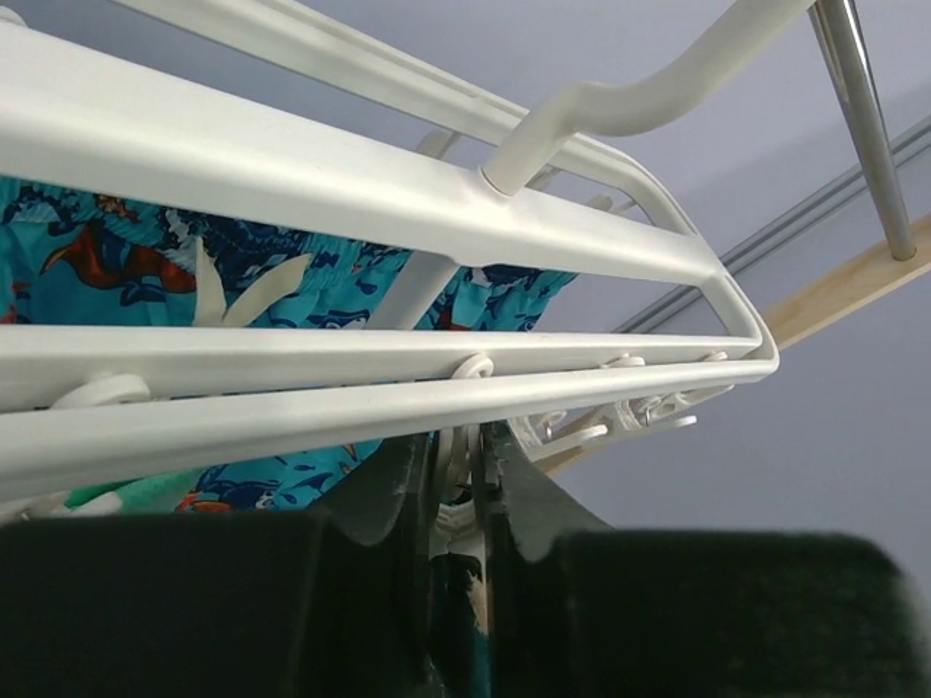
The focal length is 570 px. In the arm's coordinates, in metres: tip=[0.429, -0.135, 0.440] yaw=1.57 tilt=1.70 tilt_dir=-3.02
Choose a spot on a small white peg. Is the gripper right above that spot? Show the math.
Small white peg: at (463, 438)
Going straight down, the gripper lands at: (460, 427)
Offset right in the image ≈ -0.010 m
Offset up in the image ≈ -0.018 m
Image right, in the arm's axes = (cos(yaw), sin(yaw)) = (cos(1.57), sin(1.57)) = (0.001, 1.000)
Image up, in the arm's axes = (-sin(yaw), cos(yaw)) = (-1.000, 0.001)
Move = offset right * image right + offset up * image up = -0.010 * (0.001, 1.000) + (-0.018) * (-1.000, 0.001) = (0.018, -0.010) m
Target = tip + move = (0.429, -0.135) + (0.018, -0.010) = (0.447, -0.145) m
Distance to move = sqrt(0.018^2 + (-0.010)^2) = 0.021 m
Lined up (within 0.02 m)? 0.021 >= 0.02, so no
